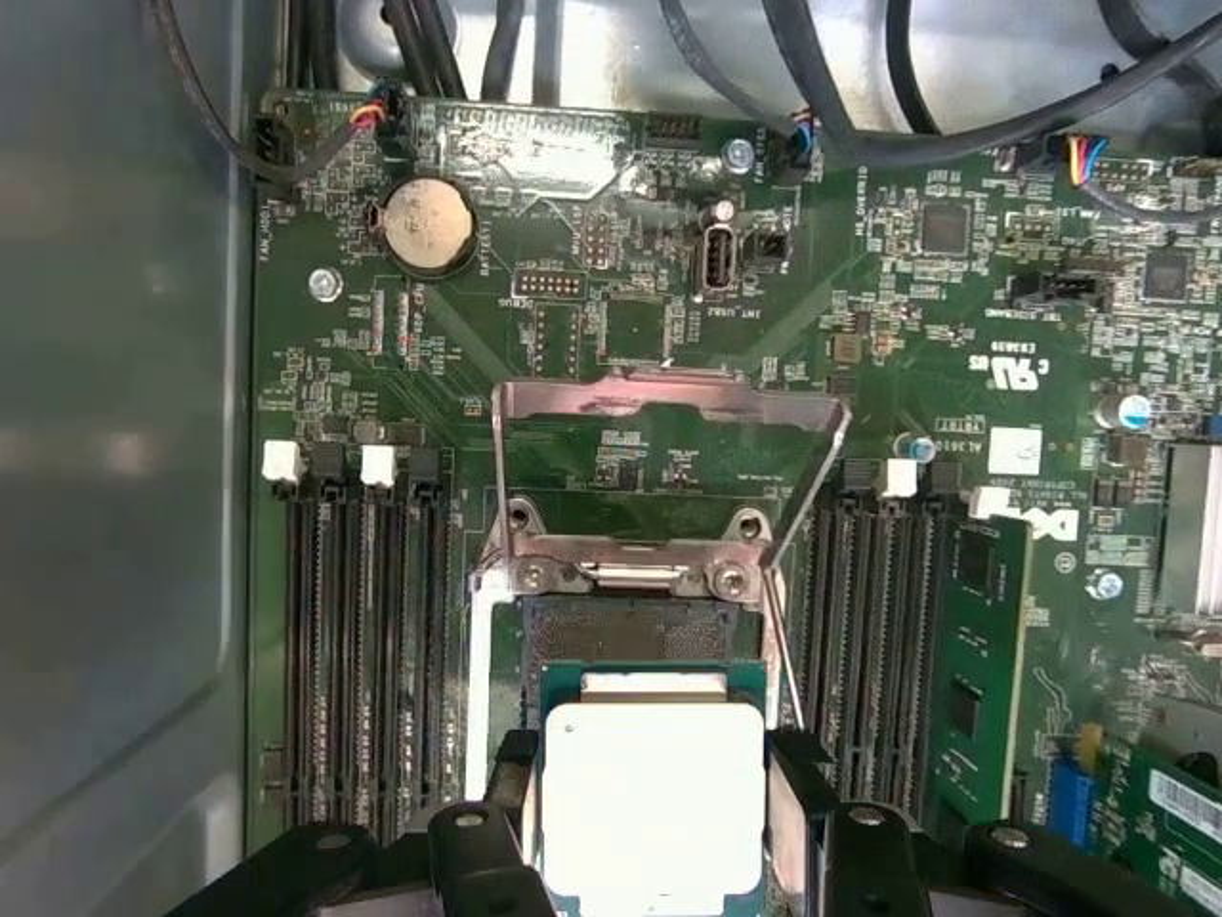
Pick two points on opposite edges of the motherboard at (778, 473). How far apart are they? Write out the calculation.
Real span ≈ 22.0 cm
Edges: (256, 473), (1167, 473)
Span in the image = 1167 − 256 = 911 px
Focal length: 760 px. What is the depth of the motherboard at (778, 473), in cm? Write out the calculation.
Distance from the camera = focal length × real span / span in the image = 760 × 22.0 / 911 = 18.4 cm
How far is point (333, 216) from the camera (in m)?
0.175
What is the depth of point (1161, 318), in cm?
18.8
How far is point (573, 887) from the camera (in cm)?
14.7
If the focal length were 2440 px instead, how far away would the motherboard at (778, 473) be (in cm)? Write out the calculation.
Distance from the camera = focal length × real span / span in the image = 2440 × 22.0 / 911 = 58.9 cm
